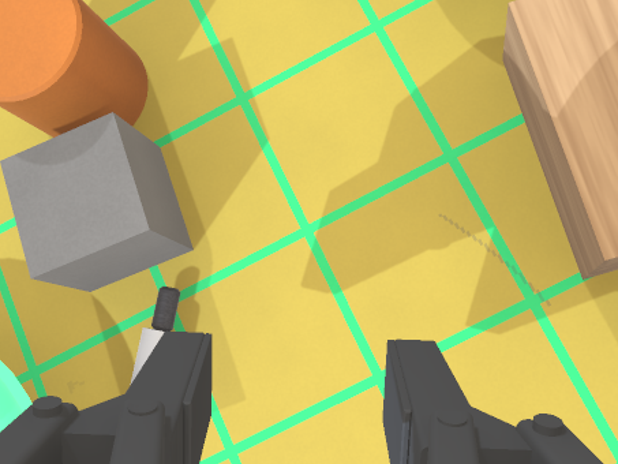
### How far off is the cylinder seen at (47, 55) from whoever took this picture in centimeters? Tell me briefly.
From the lens, the cylinder seen at (47, 55) is about 18.1 cm away.

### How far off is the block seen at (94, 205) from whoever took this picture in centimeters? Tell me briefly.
From the lens, the block seen at (94, 205) is about 18.4 cm away.

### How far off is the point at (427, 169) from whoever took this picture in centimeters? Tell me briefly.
From the lens, the point at (427, 169) is about 20.2 cm away.

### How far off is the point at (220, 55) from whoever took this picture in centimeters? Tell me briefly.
From the lens, the point at (220, 55) is about 21.8 cm away.

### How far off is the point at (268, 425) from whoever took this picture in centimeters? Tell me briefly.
From the lens, the point at (268, 425) is about 19.8 cm away.

